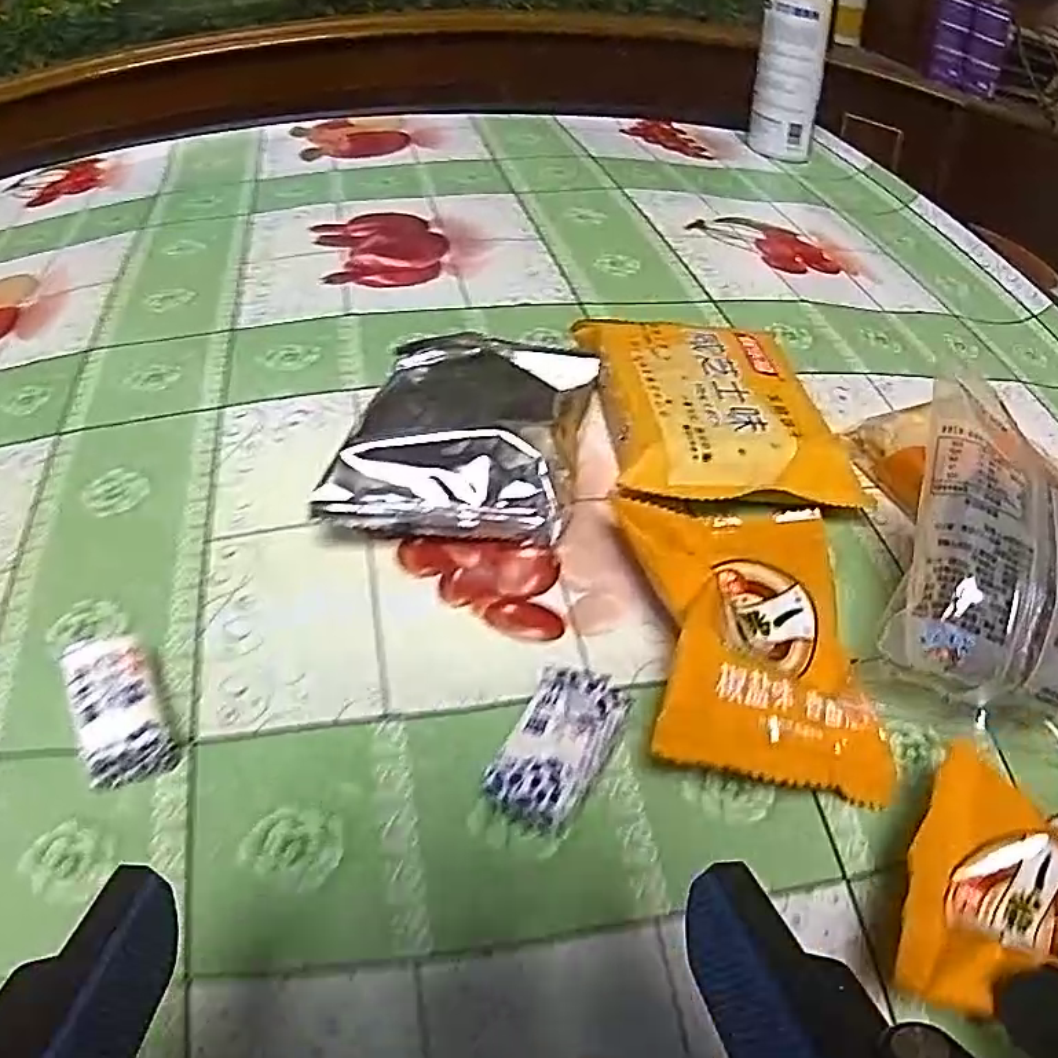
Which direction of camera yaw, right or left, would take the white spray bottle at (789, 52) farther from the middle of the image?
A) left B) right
A) left
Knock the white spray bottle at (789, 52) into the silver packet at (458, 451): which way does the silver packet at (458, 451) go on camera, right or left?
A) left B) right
A) left
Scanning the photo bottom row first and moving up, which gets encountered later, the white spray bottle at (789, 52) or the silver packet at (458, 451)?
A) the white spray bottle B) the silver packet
A) the white spray bottle
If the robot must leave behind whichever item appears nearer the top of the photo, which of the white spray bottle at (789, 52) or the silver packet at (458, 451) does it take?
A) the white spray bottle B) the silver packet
B) the silver packet
